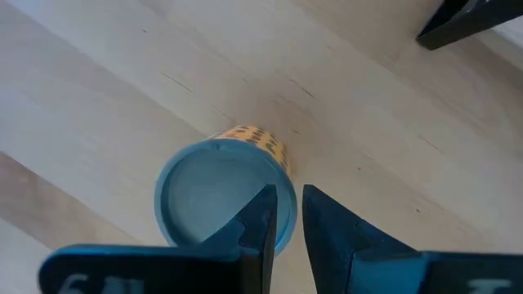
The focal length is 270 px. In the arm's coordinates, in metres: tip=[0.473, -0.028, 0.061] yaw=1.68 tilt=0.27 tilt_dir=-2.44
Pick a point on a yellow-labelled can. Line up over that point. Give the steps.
Yellow-labelled can: at (207, 195)
Going straight down, the gripper lands at: (294, 167)
Gap right in the picture ≈ -0.040 m
Gap up in the picture ≈ -0.006 m
Picture right, in the arm's axes = (cos(yaw), sin(yaw)) = (cos(1.68), sin(1.68)) = (-0.109, 0.994)
Picture up, in the arm's axes = (-sin(yaw), cos(yaw)) = (-0.994, -0.109)
Move = gap right × picture right + gap up × picture up = -0.040 × (-0.109, 0.994) + (-0.006) × (-0.994, -0.109) = (0.010, -0.039) m
Target = tip + move = (0.473, -0.028) + (0.010, -0.039) = (0.483, -0.067) m
Length of the move = √(0.010² + (-0.039)²) = 0.040 m
Lined up to begin with (within 0.02 m)? 0.040 ≥ 0.02, so no
